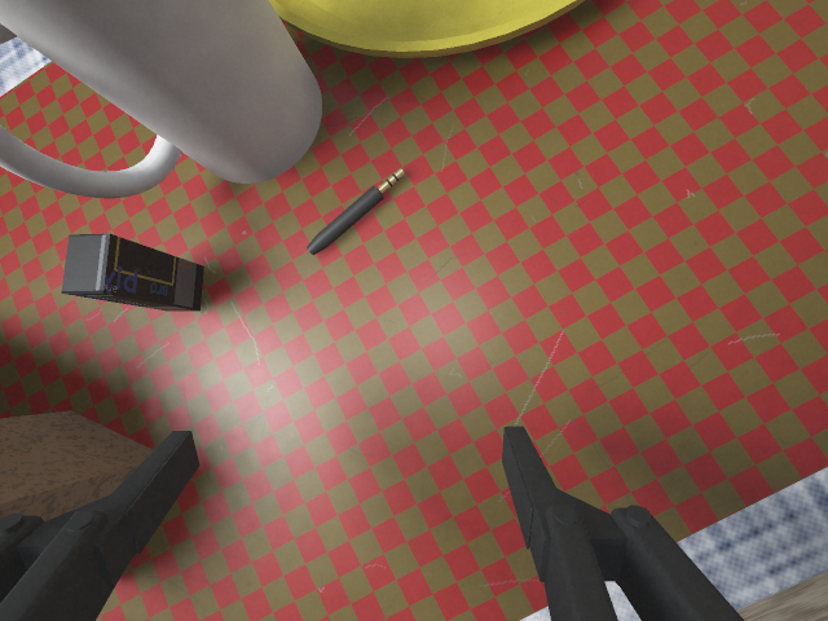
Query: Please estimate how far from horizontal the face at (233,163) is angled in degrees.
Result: 90 degrees
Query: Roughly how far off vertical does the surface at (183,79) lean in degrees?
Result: 0 degrees
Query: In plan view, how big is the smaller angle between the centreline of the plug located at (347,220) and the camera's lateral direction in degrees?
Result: 39 degrees
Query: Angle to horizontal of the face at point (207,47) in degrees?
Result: 90 degrees
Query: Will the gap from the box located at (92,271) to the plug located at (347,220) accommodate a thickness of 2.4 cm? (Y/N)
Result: Y
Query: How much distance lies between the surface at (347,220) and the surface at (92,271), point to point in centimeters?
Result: 9.2 cm
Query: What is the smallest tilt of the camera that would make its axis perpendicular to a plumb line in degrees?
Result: 78 degrees
